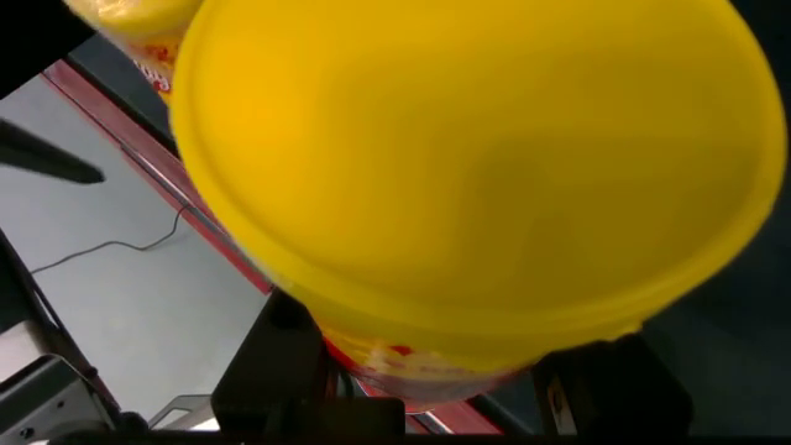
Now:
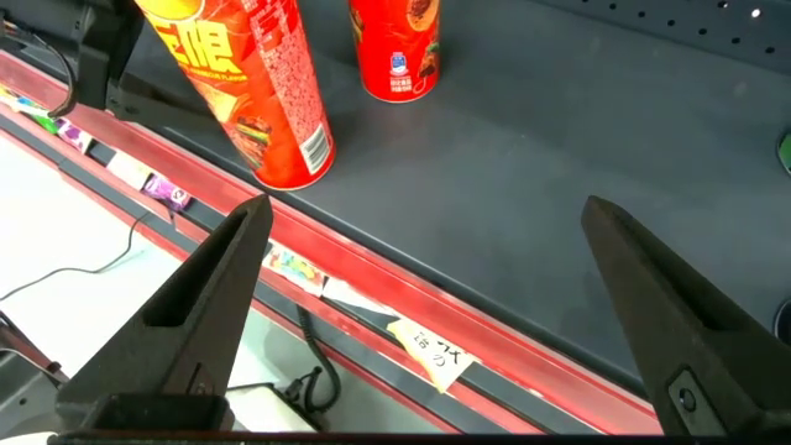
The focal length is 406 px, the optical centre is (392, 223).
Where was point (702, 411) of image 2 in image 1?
on the gripper
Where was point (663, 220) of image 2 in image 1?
[699, 350]
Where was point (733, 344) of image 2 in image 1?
on the gripper
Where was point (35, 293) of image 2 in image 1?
[87, 262]
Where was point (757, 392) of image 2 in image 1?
on the gripper
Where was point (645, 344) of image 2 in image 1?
on the gripper
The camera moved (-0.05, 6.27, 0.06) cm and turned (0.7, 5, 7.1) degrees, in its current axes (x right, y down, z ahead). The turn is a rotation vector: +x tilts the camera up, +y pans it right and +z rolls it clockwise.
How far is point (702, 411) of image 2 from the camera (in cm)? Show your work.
Match in image 1: it moves with the camera, so can't triangulate
Depth by eye ≈ 7.3 cm
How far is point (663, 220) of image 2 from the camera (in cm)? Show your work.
Match in image 1: (699, 350)
Lens distortion: small
With the camera's turn undone = (699, 350) rotated by (-0.7, -5, -7.1) degrees = (660, 313)
Parallax in y = 313 − 220 = 93 px
Pixels from centre = 313 − 223 = 90 px
Depth = (focal length × move down − pixels from centre × move ahead) ÷ parallax = (406 × 6.27 − 90 × 0.06) ÷ 93 = (2545.62 − 5.4) ÷ 93 = 2540.22 ÷ 93 = 27.3 cm
